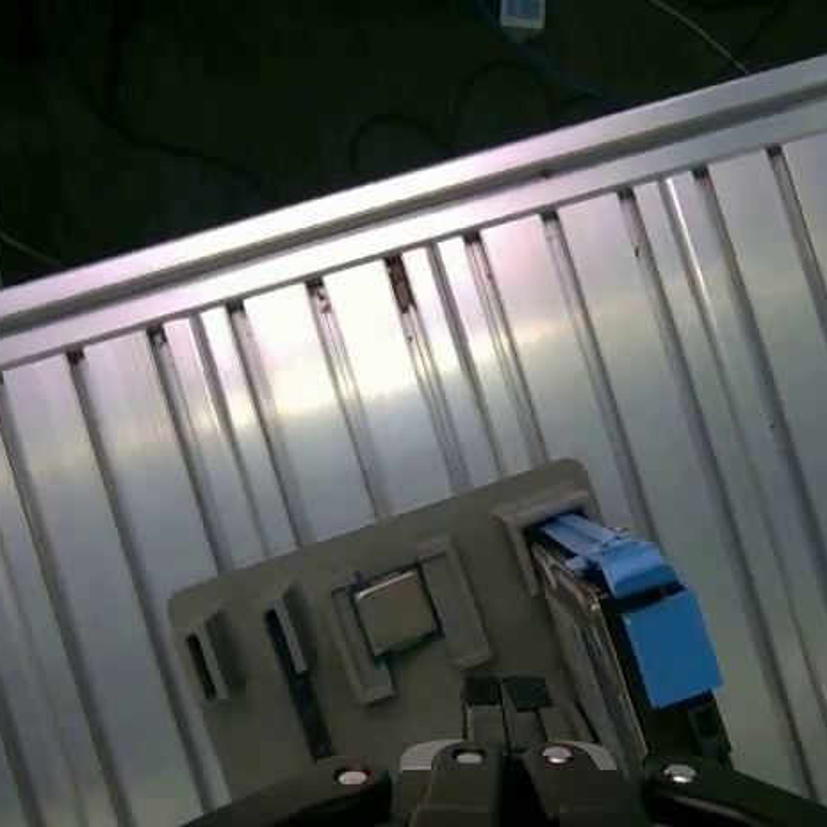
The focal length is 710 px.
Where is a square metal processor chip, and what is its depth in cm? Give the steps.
Location: (398, 612)
Endpoints: (383, 578), (409, 647)
Size in pixels = √((409 − 383)² + (647 − 578)²) = 74 px
Real size ≈ 3.4 cm
Depth = focal length × real size / size in pixels = 710 × 3.4 / 74 = 32.6 cm
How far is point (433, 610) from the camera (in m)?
0.329
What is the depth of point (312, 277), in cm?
34.4
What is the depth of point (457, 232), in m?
0.347
